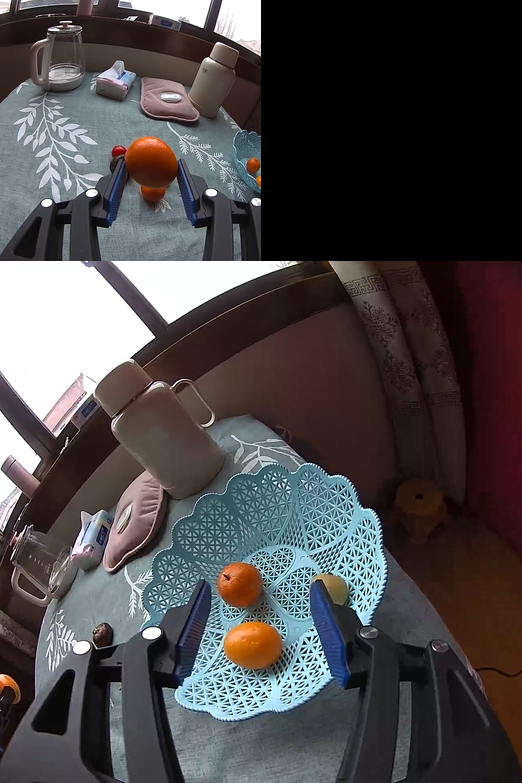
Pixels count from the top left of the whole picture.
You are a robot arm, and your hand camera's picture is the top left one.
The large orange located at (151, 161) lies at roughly 0.099 m from the camera.
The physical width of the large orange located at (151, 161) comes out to 0.040 m.
